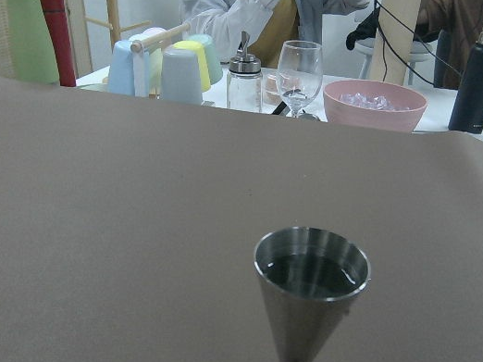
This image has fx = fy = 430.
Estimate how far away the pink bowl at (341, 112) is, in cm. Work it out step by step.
True span ≈ 17.7 cm
Opposite edges: (323, 98), (424, 111)
Span in the image = √((424 − 323)² + (111 − 98)²) = 102 px
Distance = focal length × true span ÷ span in the image = 430 × 17.7 ÷ 102 = 74.6 cm
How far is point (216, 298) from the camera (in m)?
0.310
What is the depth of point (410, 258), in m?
0.369
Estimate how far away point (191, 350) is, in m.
0.270
